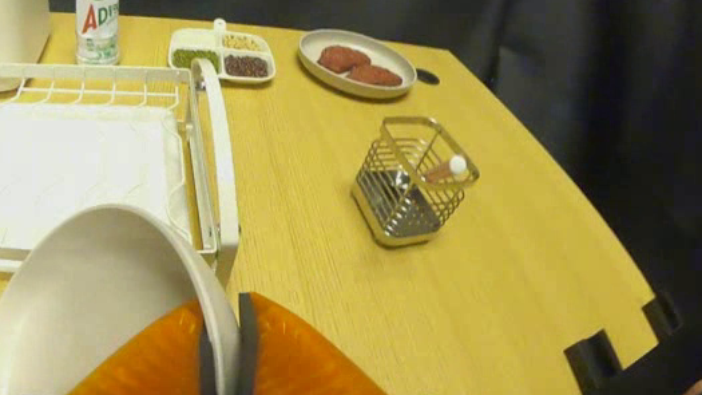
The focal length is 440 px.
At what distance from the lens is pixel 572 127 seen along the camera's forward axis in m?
1.010

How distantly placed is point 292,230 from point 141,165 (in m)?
0.162

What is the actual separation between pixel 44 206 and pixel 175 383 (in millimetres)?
313

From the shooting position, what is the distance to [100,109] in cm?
42.0

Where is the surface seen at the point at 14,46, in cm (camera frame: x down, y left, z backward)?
(-18.9, 37.8, -36.1)

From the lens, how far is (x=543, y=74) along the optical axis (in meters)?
1.036

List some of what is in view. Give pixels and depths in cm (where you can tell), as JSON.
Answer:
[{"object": "small divided dish", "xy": [222, 56]}, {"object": "bottle", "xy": [98, 3], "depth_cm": 40.5}, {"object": "small wire basket", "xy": [409, 180]}, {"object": "white plate", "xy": [78, 311]}]

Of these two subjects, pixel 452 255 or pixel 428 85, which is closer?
pixel 452 255

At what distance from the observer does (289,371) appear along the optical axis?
3.98 inches

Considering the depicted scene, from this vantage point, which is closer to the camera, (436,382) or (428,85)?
(436,382)

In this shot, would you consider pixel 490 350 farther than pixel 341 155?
No

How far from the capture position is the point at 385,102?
64.6 cm

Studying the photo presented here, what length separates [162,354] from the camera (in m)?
0.102

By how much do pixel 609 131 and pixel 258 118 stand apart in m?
0.860

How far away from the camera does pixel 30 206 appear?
30.3 centimetres

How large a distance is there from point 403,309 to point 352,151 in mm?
238

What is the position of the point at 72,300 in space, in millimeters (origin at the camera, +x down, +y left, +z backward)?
(70, 140, -193)

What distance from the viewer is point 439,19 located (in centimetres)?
103.8
